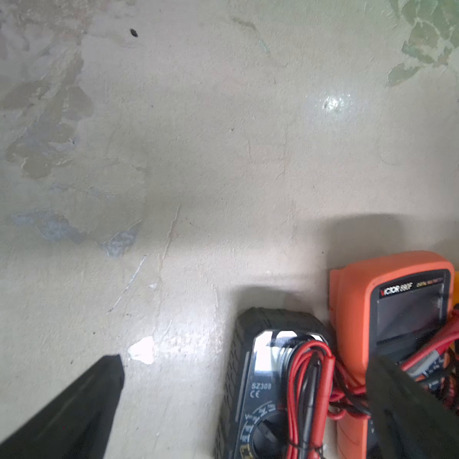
Please tell me the depth of the orange multimeter located at (388, 293) as seen from the camera. (in cm) Digits only.
Answer: 15.9
distance left right from fingers to the orange multimeter located at (388, 293), in cm? Digits only. Positive means left.
Answer: -8.7
